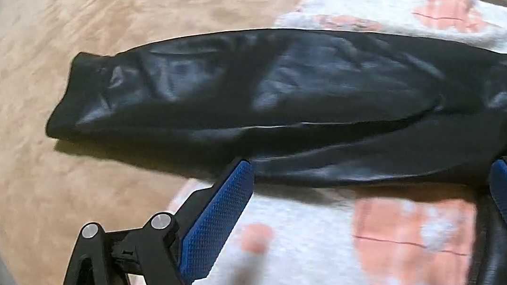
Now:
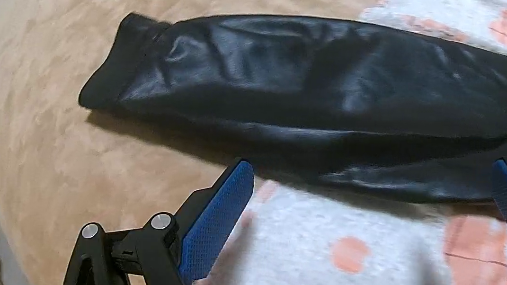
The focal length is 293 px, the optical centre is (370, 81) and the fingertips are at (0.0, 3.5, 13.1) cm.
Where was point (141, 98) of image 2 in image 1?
[89, 122]
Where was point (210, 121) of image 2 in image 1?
[140, 134]
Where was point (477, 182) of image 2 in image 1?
[383, 164]
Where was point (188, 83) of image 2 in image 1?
[125, 105]
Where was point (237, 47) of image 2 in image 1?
[165, 68]
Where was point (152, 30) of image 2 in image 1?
[96, 64]
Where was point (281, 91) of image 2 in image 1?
[199, 101]
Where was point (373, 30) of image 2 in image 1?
[283, 34]
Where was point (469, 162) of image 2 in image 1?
[371, 145]
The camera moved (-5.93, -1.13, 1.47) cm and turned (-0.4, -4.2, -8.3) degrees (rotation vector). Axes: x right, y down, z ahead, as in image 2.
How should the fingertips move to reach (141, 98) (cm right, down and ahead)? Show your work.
In image 1: (89, 122)
Lens distortion: too large to triangulate
Estimated depth ≈ 14.7 cm
Right of the camera ≈ -14.9 cm
Down from the camera ≈ 1.1 cm
From the fingertips = (right, down, depth) − fingertips = (-14.9, 1.1, 14.7) − (0.0, 3.5, 13.1) = (-14.9, -2.4, 1.6) cm
Between the fingers? no
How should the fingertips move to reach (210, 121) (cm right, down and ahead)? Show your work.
In image 1: (140, 134)
Lens distortion: too large to triangulate
Estimated depth ≈ 15.2 cm
Right of the camera ≈ -9.4 cm
Down from the camera ≈ 2.4 cm
From the fingertips = (right, down, depth) − fingertips = (-9.4, 2.4, 15.2) − (0.0, 3.5, 13.1) = (-9.4, -1.1, 2.1) cm
Between the fingers? no
